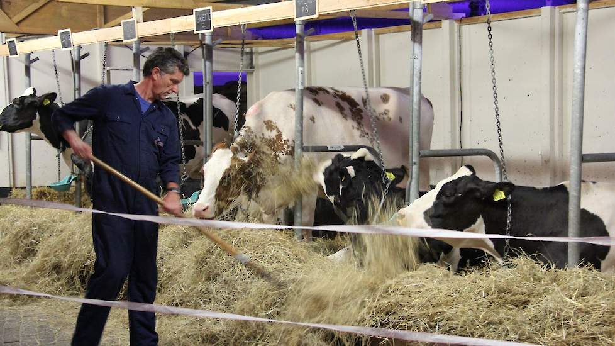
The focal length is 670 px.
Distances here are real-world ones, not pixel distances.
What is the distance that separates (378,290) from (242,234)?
1.57 m

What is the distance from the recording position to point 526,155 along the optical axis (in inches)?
294

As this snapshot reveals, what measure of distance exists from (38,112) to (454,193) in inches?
246

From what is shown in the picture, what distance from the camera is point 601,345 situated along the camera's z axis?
292cm

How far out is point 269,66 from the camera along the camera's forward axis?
35.3 feet

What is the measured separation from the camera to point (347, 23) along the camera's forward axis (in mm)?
9336

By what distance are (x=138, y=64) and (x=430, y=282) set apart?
16.3ft

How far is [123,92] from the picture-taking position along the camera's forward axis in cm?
364

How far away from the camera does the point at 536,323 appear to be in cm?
308

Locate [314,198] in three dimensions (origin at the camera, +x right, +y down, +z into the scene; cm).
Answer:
(6, 24, 620)

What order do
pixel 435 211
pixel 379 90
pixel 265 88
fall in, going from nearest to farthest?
pixel 435 211 < pixel 379 90 < pixel 265 88

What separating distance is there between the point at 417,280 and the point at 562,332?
829 mm

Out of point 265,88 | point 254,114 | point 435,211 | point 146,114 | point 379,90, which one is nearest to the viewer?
point 146,114

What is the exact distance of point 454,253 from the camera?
15.8 feet

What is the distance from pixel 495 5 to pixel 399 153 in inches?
83.7

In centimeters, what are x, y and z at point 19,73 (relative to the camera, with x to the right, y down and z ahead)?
(-473, -163, 1098)

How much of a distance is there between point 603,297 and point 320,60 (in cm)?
702

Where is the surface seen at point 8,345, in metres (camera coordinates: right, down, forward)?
(-1.91, 1.10, 4.25)

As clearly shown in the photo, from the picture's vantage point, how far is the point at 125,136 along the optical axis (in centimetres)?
357

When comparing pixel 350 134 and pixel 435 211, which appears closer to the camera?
pixel 435 211

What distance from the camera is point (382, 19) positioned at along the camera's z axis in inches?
345

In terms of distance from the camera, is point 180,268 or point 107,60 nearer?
point 180,268
